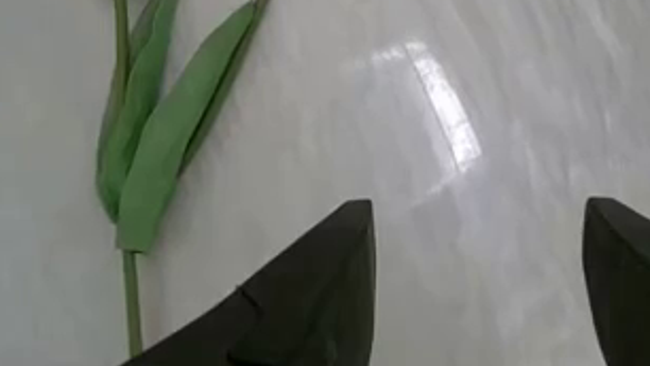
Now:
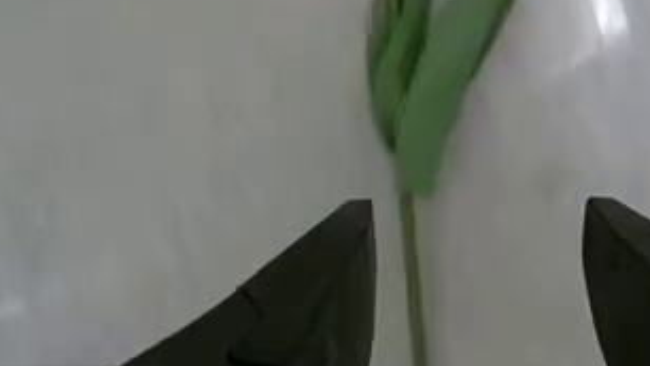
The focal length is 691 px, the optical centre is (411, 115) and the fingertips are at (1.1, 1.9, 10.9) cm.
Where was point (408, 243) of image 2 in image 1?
[131, 294]
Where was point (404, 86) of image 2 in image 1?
[127, 165]
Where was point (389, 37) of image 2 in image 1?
[116, 124]
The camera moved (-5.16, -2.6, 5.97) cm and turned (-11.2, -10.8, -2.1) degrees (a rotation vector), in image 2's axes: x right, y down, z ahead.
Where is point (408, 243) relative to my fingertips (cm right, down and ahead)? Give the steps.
In image 1: (131, 294)
Lens distortion: small
Corrected for the turn = (131, 294) rotated by (11.2, 10.8, 2.1) degrees = (276, 142)
Parallax in x = 276 - 408 = -132 px
Pixels from centre = 276 - 411 = -135 px
Depth = (focal length * move right - pixels from centre * move ahead) / parallax = (691 * (-5.16) - (-135) * 5.97) / (-132) = (-3565.56 - (-805.95)) / (-132) = -2759.61 / (-132) = 20.9 cm
Right of the camera = (x - centre x) * depth / focal length = (408 - 411) * 20.9 / 691 = -0.1 cm
Down from the camera = (y - centre y) * depth / focal length = (243 - 115) * 20.9 / 691 = 3.9 cm
From the fingertips = (right, down, depth) - fingertips = (-0.1, 3.9, 20.9) - (1.1, 1.9, 10.9) = (-1.2, 2.0, 10.0) cm
Would the fingertips close on that exact spot? no
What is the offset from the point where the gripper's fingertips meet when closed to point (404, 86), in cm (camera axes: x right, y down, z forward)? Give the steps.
In image 1: (127, 165)
Lens distortion: small
Corrected for the turn = (127, 165) rotated by (11.2, 10.8, 2.1) degrees = (270, 22)
Parallax in x = 270 - 404 = -134 px
Pixels from centre = 270 - 411 = -141 px
Depth = (focal length * move right - pixels from centre * move ahead) / parallax = (691 * (-5.16) - (-141) * 5.97) / (-134) = (-3565.56 - (-841.77)) / (-134) = -2723.79 / (-134) = 20.3 cm
Right of the camera = (x - centre x) * depth / focal length = (404 - 411) * 20.3 / 691 = -0.2 cm
Down from the camera = (y - centre y) * depth / focal length = (86 - 115) * 20.3 / 691 = -0.9 cm
From the fingertips = (right, down, depth) - fingertips = (-0.2, -0.9, 20.3) - (1.1, 1.9, 10.9) = (-1.3, -2.8, 9.4) cm
Would the fingertips close on that exact spot? no
